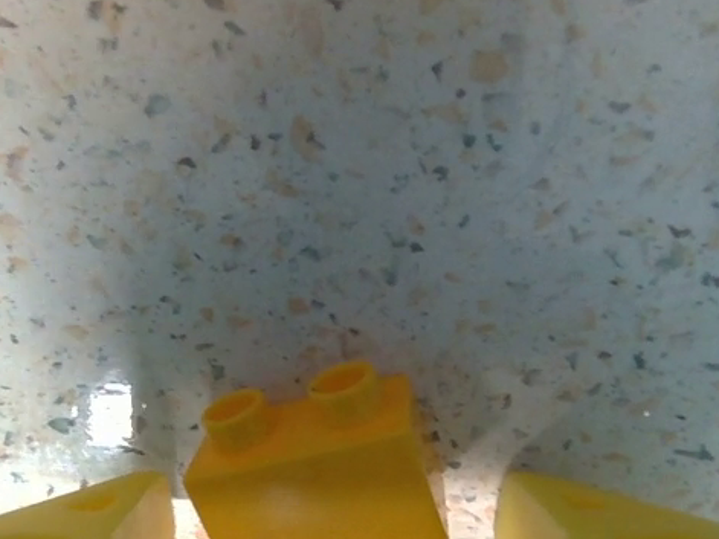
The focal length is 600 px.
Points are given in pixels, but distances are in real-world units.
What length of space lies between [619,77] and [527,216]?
0.019 metres

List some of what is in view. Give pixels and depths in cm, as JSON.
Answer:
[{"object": "yellow two-stud lego", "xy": [316, 493], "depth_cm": 7.7}]

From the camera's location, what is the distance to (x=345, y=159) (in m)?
0.078

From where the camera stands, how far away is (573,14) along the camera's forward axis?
0.071 metres

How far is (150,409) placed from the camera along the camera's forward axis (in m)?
0.092

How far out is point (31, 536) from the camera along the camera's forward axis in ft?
0.222

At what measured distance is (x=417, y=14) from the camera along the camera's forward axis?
0.236 feet

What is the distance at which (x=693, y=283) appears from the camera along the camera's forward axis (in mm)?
80

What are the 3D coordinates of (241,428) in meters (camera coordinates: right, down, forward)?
(-0.016, 0.021, 0.079)

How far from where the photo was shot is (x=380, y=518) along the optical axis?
77 millimetres

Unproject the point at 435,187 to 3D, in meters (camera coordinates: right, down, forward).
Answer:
(0.010, -0.011, 0.078)

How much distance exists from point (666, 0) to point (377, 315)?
51 mm

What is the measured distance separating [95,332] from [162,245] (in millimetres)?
18

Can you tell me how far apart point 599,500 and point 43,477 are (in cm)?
8.7

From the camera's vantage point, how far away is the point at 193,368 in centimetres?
8.9
